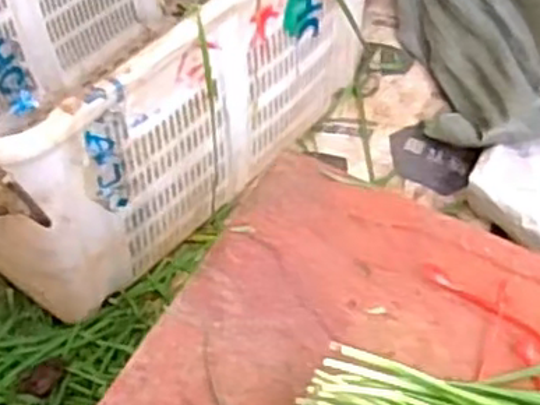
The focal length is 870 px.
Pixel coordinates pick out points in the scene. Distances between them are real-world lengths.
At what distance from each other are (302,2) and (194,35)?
0.728 ft

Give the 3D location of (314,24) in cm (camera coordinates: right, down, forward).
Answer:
(5.6, -22.9, 112.9)

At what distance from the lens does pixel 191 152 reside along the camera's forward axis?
3.407ft

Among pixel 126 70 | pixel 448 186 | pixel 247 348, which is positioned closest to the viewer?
pixel 247 348

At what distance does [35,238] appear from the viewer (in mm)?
919

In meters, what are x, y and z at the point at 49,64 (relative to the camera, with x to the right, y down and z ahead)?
(-0.355, -0.222, 1.375)

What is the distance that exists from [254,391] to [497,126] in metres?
0.676

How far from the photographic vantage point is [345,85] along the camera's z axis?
1.341 metres

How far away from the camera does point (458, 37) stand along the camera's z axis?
1.349 metres

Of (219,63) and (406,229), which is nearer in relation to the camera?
(406,229)

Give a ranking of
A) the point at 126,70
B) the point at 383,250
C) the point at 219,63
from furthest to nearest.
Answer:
1. the point at 219,63
2. the point at 126,70
3. the point at 383,250

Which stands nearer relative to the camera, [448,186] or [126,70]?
[126,70]

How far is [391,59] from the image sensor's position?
1.374 meters

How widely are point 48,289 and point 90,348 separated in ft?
0.285

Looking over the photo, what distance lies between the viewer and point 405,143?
4.111 ft

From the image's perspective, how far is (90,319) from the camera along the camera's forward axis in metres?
1.064

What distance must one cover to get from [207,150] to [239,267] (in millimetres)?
402

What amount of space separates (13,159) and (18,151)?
10 millimetres

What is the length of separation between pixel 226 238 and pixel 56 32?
79.4 centimetres

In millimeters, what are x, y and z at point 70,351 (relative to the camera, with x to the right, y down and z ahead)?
(-238, 177, 1022)

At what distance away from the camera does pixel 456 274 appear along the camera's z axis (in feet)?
2.271

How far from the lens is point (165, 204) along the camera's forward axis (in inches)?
41.61

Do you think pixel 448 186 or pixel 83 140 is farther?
pixel 448 186
